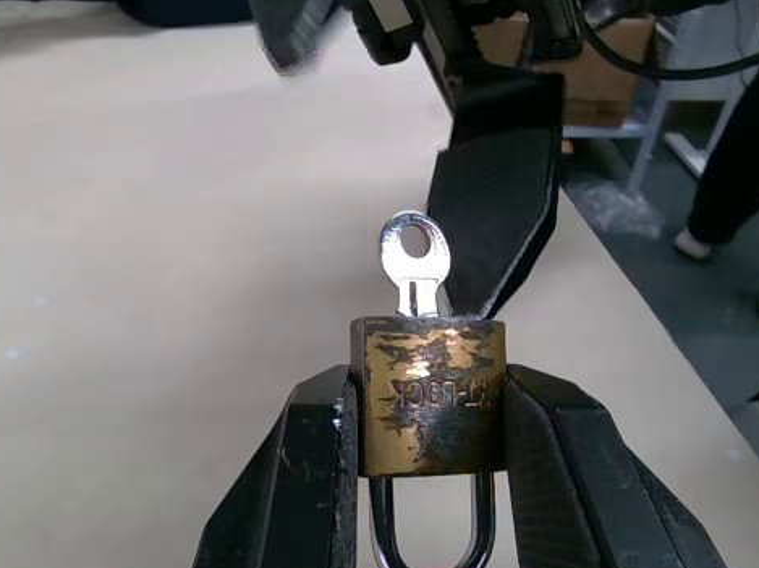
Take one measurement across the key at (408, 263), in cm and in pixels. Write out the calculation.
Real size ≈ 1.1 cm
Opposite edges: (382, 263), (449, 263)
Size in pixels = 449 - 382 = 67 px
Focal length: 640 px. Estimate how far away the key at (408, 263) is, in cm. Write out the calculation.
Depth = focal length × real size / size in pixels = 640 × 1.1 / 67 = 10.5 cm
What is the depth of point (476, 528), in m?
0.104
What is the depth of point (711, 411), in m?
0.241
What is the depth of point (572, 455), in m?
0.070
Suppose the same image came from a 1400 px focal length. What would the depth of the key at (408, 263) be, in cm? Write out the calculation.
Depth = focal length × real size / size in pixels = 1400 × 1.1 / 67 = 23.0 cm
